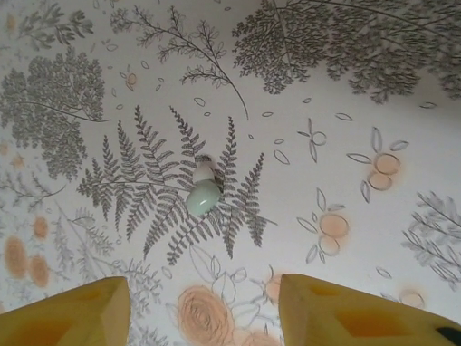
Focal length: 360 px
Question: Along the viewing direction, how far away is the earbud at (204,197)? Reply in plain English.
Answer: The distance between the lens and the earbud at (204,197) is 20 cm.

